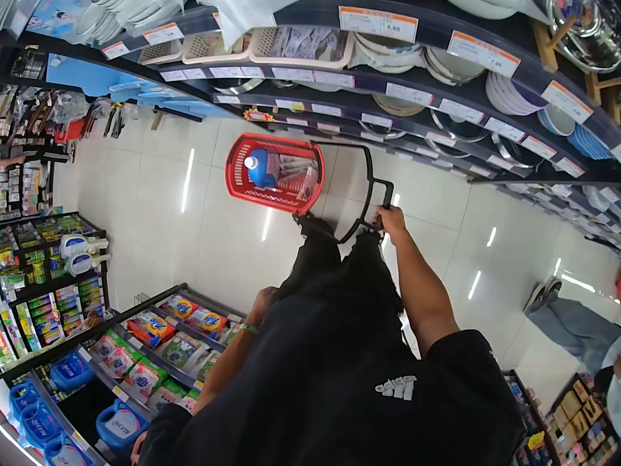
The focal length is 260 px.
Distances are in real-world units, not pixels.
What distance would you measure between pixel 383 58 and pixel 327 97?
0.360 m

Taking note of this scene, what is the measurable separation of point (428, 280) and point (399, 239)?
15.2cm

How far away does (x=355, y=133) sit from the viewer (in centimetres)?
100.2

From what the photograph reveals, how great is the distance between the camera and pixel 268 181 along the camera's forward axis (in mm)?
1316

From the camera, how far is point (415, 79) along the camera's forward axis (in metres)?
0.386

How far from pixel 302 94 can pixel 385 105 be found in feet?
0.875

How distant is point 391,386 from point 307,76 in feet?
1.797

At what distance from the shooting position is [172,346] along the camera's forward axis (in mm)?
1212

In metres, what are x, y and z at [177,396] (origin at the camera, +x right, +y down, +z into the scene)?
(-0.621, 0.790, 0.901)

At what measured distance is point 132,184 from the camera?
1901 millimetres

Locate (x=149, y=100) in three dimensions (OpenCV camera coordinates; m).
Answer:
(-0.820, -0.682, 0.978)

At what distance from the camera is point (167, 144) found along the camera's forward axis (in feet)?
5.469

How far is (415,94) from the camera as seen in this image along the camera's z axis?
0.415m

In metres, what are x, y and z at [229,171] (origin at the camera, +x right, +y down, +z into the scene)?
(-0.390, -0.297, 1.168)

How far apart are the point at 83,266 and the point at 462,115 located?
9.531 ft

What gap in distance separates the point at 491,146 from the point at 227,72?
0.771m

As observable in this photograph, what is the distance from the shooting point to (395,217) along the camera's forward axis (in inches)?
24.23

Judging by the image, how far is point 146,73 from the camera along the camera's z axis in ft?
1.742
